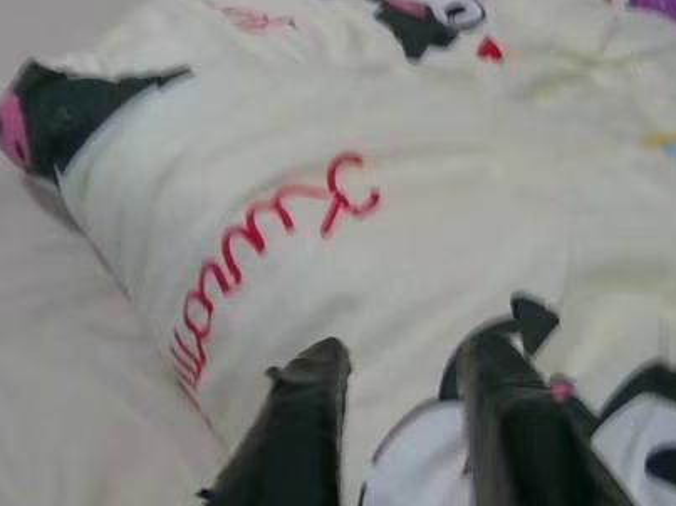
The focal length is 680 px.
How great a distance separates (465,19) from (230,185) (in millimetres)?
353

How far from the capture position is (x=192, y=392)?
0.894ft

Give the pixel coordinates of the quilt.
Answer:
(304, 309)

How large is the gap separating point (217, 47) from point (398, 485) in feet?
1.13

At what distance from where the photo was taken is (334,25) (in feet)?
1.66

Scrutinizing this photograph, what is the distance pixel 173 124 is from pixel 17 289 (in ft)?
0.44

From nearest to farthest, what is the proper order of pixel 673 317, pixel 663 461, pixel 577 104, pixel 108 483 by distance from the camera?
pixel 663 461 < pixel 673 317 < pixel 108 483 < pixel 577 104

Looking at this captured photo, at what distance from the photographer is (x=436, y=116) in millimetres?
311

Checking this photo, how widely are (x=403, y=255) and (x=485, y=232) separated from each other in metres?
0.03

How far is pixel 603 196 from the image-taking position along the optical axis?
26.7 cm

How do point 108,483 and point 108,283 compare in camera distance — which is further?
point 108,283

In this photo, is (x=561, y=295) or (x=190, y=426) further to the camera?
(x=190, y=426)

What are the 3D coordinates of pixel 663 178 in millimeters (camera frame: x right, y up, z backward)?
(135, 31, -285)

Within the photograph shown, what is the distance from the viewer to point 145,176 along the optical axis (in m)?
0.29

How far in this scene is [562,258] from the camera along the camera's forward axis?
0.765 ft

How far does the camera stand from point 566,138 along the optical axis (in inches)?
12.33

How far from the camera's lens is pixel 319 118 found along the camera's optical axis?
298 mm

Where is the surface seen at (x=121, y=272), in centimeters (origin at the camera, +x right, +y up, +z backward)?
(-9.8, -0.9, -30.6)
